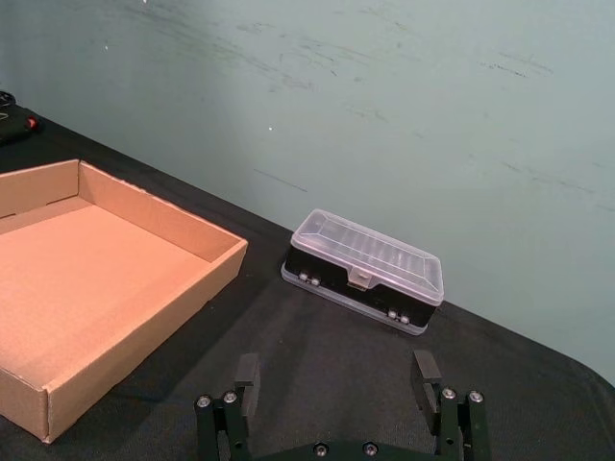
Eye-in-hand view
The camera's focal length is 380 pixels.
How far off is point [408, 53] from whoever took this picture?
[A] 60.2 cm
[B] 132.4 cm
[A] 60.2 cm
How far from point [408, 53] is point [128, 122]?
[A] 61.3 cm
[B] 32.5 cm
[A] 61.3 cm
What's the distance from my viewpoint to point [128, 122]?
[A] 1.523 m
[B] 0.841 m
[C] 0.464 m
[B] 0.841 m
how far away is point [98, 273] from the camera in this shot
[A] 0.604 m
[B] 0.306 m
[B] 0.306 m
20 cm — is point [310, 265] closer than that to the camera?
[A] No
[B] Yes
[A] No
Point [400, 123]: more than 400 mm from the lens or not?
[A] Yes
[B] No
[A] Yes
